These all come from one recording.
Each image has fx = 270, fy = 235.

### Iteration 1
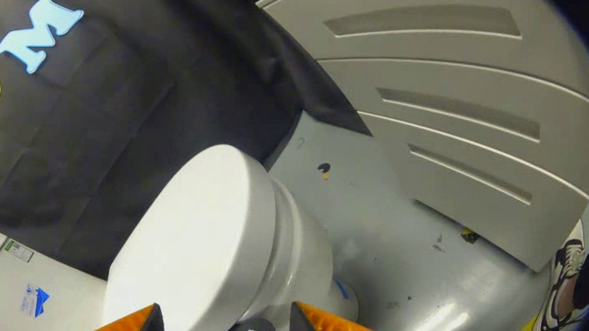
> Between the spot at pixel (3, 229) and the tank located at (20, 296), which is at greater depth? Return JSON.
{"estimate": "spot at pixel (3, 229)"}
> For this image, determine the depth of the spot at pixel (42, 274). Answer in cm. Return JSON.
{"estimate_cm": 31.5}
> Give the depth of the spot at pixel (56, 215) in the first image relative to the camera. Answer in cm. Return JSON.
{"estimate_cm": 82.9}
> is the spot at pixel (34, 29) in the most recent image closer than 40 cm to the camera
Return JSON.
{"estimate": false}

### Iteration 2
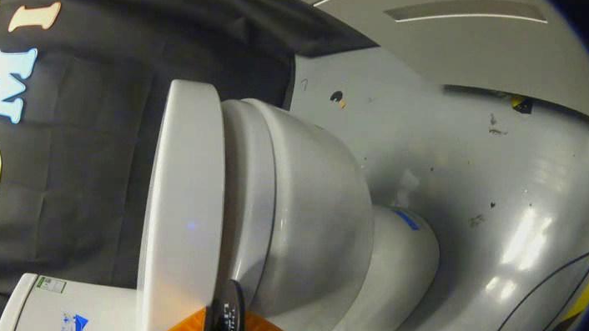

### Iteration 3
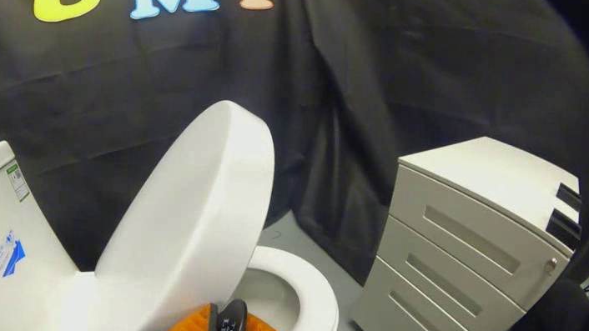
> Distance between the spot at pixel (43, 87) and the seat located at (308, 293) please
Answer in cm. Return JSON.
{"estimate_cm": 118.3}
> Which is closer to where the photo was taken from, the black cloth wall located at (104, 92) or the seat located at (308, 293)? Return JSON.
{"estimate": "seat"}
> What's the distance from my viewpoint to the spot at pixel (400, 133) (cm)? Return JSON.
{"estimate_cm": 103.1}
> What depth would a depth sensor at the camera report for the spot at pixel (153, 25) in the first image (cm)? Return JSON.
{"estimate_cm": 88.9}
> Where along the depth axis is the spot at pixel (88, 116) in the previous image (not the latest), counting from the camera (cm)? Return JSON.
{"estimate_cm": 83.2}
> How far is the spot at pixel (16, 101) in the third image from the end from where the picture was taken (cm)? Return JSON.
{"estimate_cm": 63.2}
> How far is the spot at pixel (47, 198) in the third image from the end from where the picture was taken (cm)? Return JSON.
{"estimate_cm": 79.9}
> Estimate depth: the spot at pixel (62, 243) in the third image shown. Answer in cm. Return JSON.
{"estimate_cm": 81.2}
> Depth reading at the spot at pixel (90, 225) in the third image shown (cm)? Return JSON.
{"estimate_cm": 88.5}
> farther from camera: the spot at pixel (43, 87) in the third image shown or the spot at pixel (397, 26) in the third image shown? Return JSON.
{"estimate": "spot at pixel (397, 26) in the third image shown"}
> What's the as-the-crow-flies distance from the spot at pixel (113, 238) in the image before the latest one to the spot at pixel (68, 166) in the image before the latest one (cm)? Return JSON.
{"estimate_cm": 42.4}
